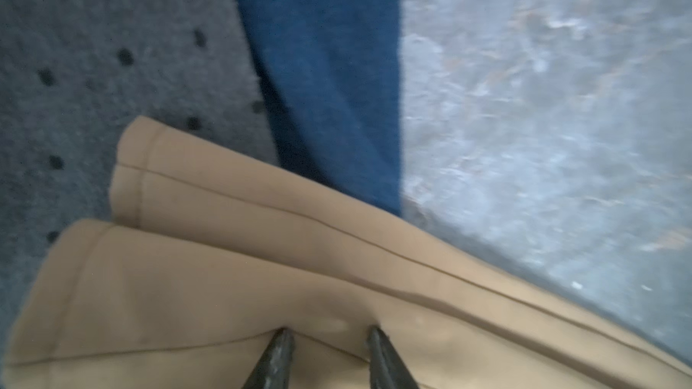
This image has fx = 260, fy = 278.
(1) What lateral correction lines the TCP up with the cloth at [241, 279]?
Solution: 1.3 inches left to line up with the cloth.
(2) How far away from the fingertips is the denim skirt?
Solution: 3.5 inches in a straight line.
(3) What is the forward (approach-axis) distance from the jaw tips to the cloth?
Solution: Approx. 0.4 inches.
